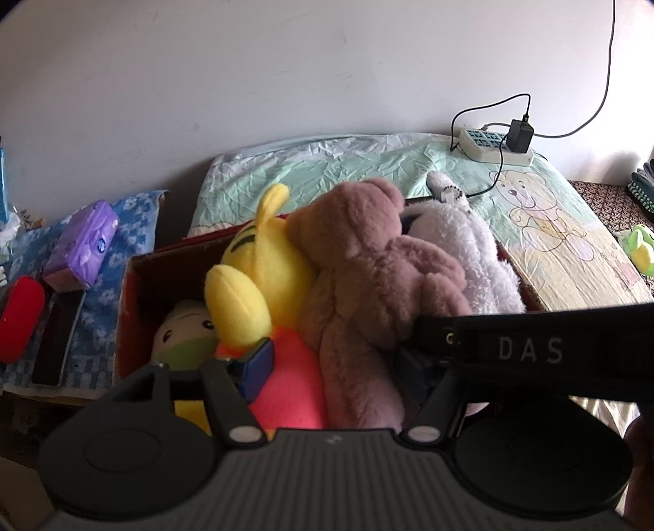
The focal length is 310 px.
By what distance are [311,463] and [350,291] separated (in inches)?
4.49

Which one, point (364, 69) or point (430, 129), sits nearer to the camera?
point (364, 69)

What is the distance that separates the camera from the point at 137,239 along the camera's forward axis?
41.1 centimetres

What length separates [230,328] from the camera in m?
0.142

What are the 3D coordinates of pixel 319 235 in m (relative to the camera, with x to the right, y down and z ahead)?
(-0.011, -0.021, 0.175)

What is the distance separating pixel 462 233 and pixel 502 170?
45.4 centimetres

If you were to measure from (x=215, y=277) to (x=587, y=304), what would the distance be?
45.0 cm

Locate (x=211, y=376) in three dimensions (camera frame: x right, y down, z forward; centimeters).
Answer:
(-4.0, 3.3, 8.7)

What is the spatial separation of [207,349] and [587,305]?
0.455 metres

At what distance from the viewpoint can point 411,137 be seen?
0.564 meters

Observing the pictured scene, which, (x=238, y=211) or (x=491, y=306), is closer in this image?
(x=491, y=306)

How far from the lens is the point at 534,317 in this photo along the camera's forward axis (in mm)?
66

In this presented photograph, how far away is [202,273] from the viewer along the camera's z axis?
0.221m

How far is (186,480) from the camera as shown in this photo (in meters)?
0.042

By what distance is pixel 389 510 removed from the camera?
39 millimetres

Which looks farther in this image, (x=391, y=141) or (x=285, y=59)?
(x=391, y=141)

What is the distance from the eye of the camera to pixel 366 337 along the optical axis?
0.149 metres

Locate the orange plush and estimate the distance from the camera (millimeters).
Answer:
(294, 384), 133 millimeters
